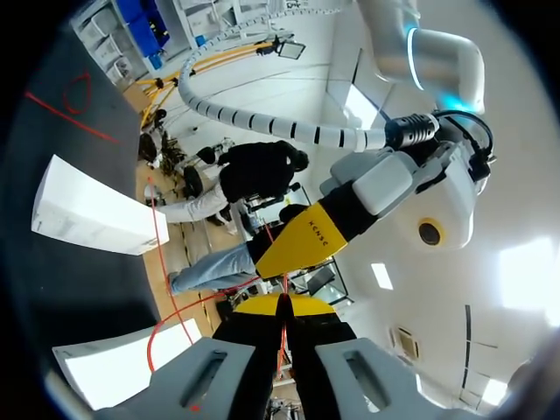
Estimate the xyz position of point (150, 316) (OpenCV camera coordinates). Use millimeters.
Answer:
(-286, 219, 271)

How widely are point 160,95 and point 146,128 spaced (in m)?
0.64

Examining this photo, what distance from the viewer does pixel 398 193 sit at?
0.08 metres

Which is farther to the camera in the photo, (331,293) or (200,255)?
(331,293)

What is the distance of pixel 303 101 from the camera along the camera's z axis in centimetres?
271.7

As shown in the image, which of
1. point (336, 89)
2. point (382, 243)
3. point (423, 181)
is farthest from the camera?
point (382, 243)

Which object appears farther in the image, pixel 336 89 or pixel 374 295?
pixel 374 295

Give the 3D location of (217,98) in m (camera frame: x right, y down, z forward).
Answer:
(-0.918, -1.578, 2.040)

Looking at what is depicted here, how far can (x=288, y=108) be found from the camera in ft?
9.14

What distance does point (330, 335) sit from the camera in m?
0.06

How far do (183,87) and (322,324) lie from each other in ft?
0.53

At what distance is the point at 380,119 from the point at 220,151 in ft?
6.57

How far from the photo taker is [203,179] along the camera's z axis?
10.731 feet

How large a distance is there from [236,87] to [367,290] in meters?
5.07

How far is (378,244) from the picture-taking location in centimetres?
308.7

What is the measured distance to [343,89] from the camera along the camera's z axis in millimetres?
2166

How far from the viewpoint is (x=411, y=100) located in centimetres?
117.5
